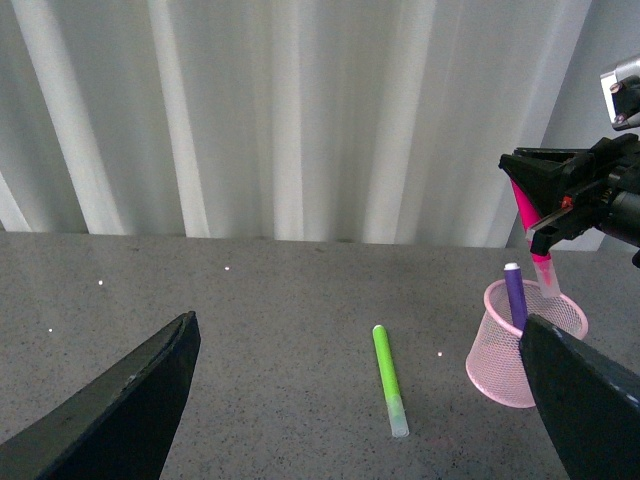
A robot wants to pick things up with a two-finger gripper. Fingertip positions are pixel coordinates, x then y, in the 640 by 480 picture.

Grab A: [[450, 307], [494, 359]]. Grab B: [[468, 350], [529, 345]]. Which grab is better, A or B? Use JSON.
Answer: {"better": "B", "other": "slips"}

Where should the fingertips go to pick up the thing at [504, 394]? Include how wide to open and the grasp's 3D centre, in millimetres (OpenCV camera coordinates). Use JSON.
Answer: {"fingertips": [[476, 290], [526, 350]], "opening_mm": 86, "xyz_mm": [171, 69, 380]}

